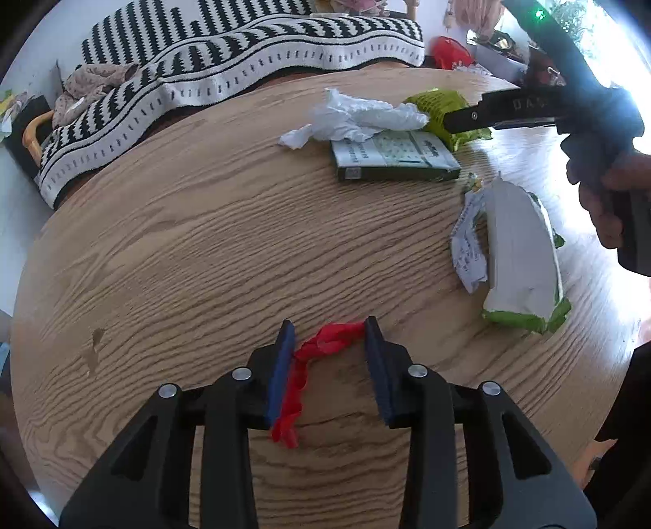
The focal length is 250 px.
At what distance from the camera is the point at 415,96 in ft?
0.62

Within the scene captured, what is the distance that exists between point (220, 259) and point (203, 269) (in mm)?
14

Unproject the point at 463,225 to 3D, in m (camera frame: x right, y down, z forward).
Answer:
(0.088, -0.025, 0.141)

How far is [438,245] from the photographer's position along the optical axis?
0.499 feet

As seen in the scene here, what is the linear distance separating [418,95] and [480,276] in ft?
0.60

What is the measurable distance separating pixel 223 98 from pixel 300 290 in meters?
0.78

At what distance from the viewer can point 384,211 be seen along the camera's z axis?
16.7 cm

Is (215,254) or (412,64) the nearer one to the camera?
(215,254)

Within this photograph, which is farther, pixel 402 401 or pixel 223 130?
pixel 223 130

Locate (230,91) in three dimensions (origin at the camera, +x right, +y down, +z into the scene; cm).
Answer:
(-30.1, -54.3, 60.9)

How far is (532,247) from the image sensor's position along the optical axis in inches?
4.46

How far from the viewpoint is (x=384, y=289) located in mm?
140

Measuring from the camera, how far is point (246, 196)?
180 mm

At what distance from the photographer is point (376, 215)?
166mm

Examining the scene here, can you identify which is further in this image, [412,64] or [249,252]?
[412,64]

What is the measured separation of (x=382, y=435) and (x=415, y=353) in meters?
0.05

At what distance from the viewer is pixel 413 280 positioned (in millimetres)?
142

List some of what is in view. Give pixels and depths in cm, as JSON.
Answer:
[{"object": "torn white-and-green wrapper", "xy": [521, 252], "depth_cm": 11.4}, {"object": "crumpled paper slip", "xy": [468, 240], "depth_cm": 13.3}, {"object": "round wooden table", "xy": [183, 252], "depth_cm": 15.9}, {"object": "red scrap", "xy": [322, 346], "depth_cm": 11.3}]
